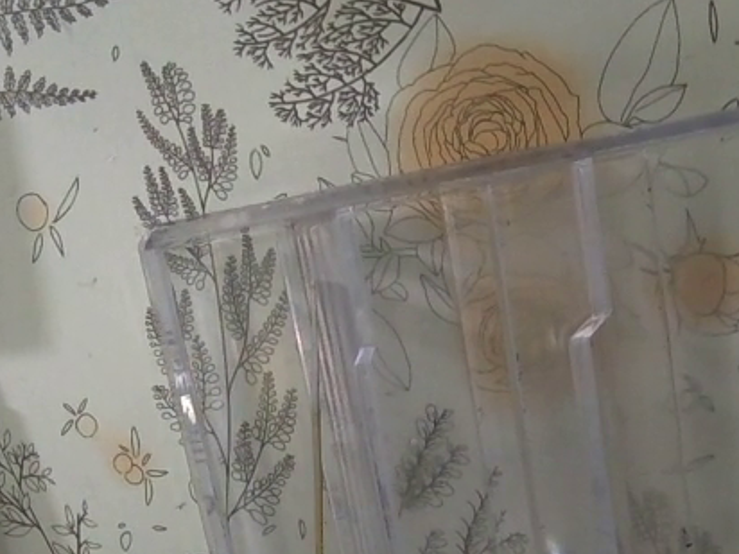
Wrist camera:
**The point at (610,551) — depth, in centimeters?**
Around 16.0 cm.

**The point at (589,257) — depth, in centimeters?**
Around 15.4 cm.

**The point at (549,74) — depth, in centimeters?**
Around 15.1 cm.

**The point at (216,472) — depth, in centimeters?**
Around 16.2 cm.

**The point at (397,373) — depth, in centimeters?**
Around 15.8 cm.

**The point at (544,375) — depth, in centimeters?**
Around 15.7 cm.

